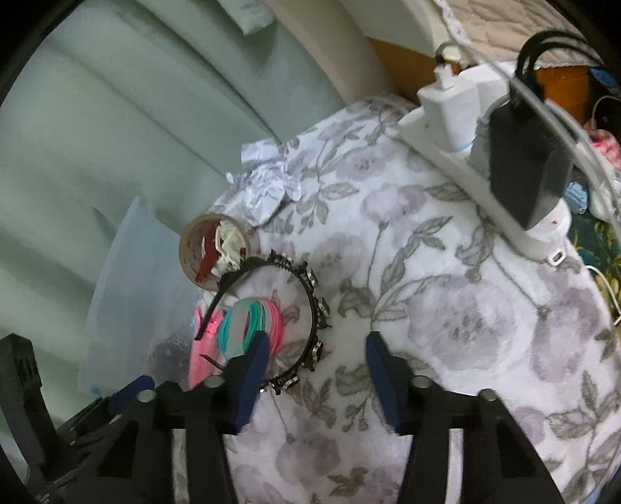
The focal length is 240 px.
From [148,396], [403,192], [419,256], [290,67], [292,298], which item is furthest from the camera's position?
[290,67]

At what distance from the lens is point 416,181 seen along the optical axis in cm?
18.7

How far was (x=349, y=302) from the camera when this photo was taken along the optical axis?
181 millimetres

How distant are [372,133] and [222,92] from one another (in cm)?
21.5

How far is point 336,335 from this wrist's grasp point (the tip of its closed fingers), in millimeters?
50

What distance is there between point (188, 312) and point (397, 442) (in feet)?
1.03

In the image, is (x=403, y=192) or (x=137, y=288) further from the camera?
(x=137, y=288)

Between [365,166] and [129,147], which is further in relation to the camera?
[129,147]

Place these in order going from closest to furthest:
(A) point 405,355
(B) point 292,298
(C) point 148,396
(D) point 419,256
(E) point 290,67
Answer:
1. (C) point 148,396
2. (A) point 405,355
3. (D) point 419,256
4. (B) point 292,298
5. (E) point 290,67

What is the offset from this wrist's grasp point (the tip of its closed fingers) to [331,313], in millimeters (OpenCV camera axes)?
(13, -4, 57)

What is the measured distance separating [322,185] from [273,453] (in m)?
0.28

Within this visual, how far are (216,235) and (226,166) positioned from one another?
17.8cm

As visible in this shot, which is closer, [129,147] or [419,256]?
[419,256]

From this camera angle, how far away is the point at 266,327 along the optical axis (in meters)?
0.20

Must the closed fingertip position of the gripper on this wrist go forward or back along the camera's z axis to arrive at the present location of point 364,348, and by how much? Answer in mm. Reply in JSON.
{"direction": "forward", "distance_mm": 29}

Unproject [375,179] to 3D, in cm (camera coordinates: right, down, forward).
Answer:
(6.1, -9.1, 21.7)

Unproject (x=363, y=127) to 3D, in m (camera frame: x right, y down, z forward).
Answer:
(0.065, -0.191, 0.267)

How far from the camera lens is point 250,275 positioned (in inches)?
10.75

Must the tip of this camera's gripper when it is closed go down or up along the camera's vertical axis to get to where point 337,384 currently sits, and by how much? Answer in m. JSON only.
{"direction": "down", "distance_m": 0.044}

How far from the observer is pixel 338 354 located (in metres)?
0.17

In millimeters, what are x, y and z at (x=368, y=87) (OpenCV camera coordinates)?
(87, -293, 285)

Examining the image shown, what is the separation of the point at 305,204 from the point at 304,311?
0.13 metres

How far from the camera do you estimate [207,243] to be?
0.26 m

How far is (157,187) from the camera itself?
0.34m

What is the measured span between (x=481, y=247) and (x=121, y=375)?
36.1 cm

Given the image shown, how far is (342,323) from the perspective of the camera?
0.18 meters

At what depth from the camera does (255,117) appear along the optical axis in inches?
11.78
